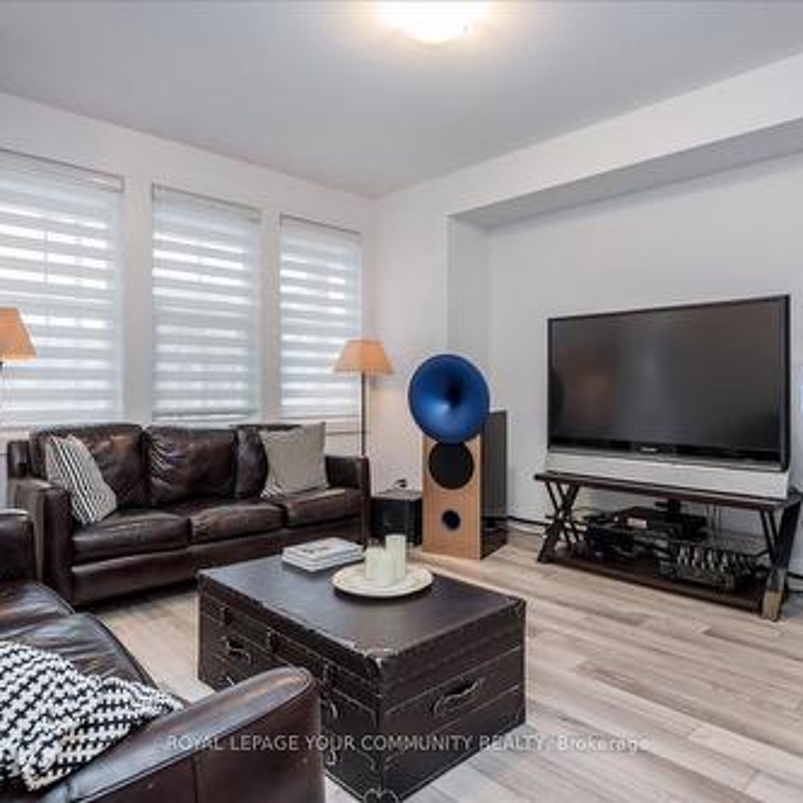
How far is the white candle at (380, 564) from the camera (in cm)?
185.8
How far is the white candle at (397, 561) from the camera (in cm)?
189.1
